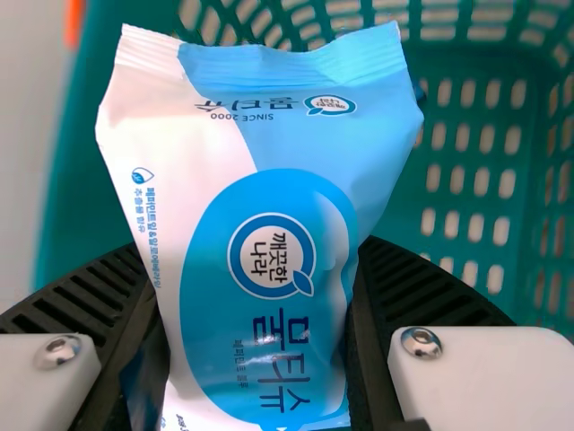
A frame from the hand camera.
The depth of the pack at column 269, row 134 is 3.1 in.
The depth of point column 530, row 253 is 9.7 in.
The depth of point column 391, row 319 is 3.1 in.
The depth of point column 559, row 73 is 9.1 in.
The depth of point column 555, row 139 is 9.0 in.
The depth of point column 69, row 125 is 5.4 in.
